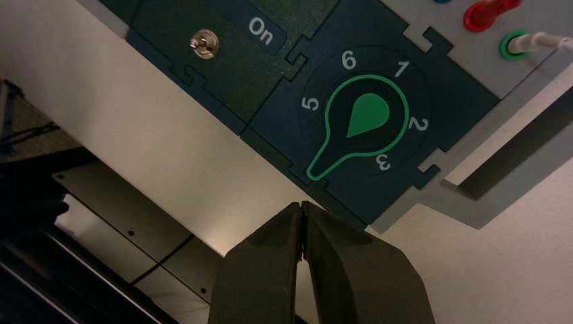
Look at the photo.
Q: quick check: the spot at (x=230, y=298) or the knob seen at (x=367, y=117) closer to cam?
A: the spot at (x=230, y=298)
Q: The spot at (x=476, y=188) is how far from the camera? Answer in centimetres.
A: 16.7 centimeters
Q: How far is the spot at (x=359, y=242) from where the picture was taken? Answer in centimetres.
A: 8.8 centimeters
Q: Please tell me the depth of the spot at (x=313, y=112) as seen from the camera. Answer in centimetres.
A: 16.9 centimeters
